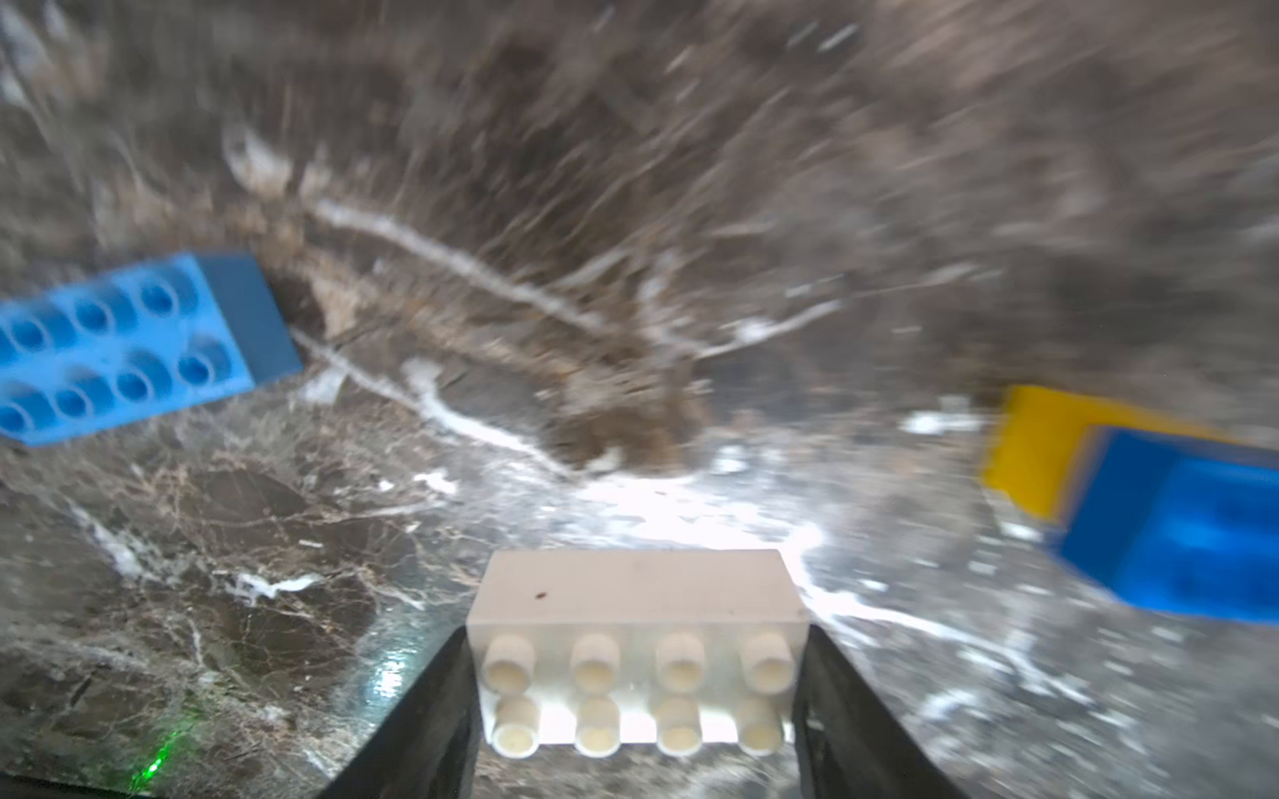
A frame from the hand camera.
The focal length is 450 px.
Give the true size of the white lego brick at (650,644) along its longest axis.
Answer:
Approximately 2.4 inches.
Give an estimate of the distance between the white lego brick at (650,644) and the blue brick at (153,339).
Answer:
Approximately 5.3 inches.
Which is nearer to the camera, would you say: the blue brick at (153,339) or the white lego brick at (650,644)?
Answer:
The white lego brick.
